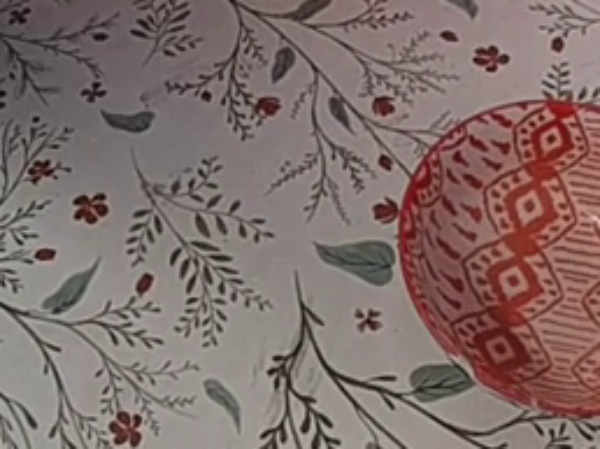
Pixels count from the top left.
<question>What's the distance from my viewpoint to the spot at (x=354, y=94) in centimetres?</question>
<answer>36.4 cm.</answer>
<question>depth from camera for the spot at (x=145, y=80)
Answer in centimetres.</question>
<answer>37.9 cm.</answer>
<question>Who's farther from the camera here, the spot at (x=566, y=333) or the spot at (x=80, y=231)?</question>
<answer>The spot at (x=80, y=231).</answer>
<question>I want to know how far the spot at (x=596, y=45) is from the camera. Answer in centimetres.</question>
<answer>36.9 cm.</answer>
